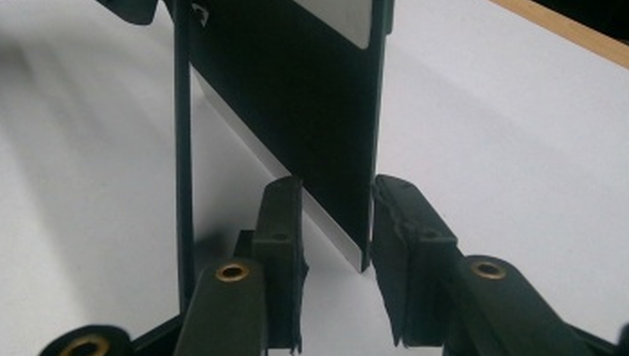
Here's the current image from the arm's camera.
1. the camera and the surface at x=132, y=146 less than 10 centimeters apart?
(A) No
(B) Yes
(A) No
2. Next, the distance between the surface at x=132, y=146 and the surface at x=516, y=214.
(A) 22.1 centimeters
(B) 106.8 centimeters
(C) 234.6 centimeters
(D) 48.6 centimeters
(A) 22.1 centimeters
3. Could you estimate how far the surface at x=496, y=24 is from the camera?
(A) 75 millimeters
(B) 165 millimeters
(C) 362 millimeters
(C) 362 millimeters
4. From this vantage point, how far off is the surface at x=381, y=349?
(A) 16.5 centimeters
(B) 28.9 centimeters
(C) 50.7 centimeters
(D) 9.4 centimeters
(A) 16.5 centimeters
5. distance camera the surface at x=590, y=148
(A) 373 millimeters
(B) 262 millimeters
(B) 262 millimeters
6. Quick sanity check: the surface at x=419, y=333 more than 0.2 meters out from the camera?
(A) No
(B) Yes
(A) No
